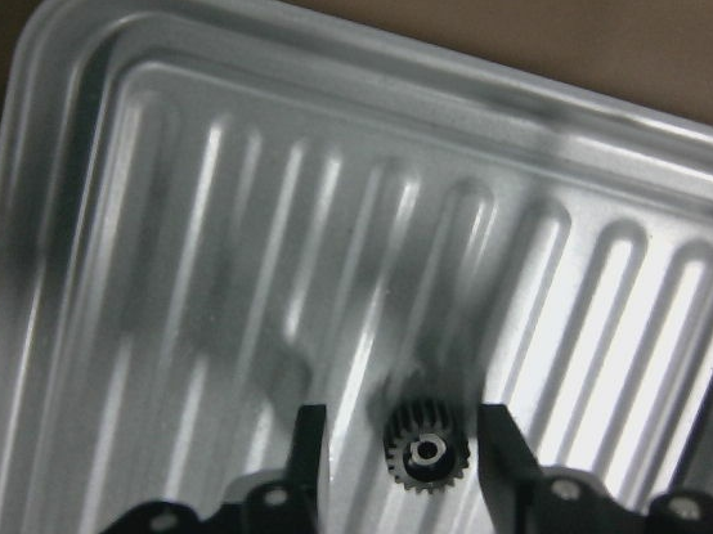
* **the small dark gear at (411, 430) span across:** 2.1 cm.
